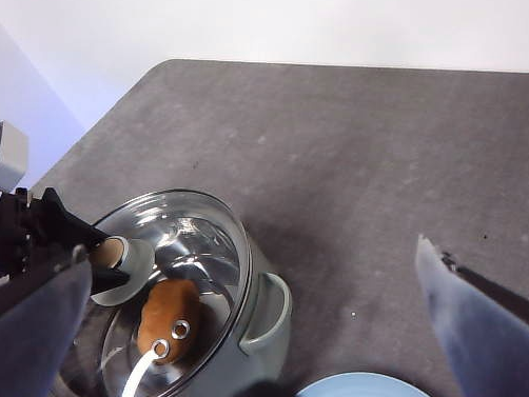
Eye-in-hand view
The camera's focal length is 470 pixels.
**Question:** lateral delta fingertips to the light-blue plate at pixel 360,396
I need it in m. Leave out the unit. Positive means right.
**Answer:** 0.097

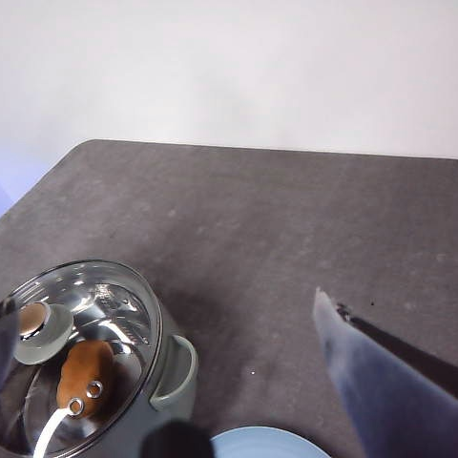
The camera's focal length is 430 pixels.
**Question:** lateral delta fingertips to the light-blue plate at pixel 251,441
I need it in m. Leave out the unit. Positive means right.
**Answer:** 0.084

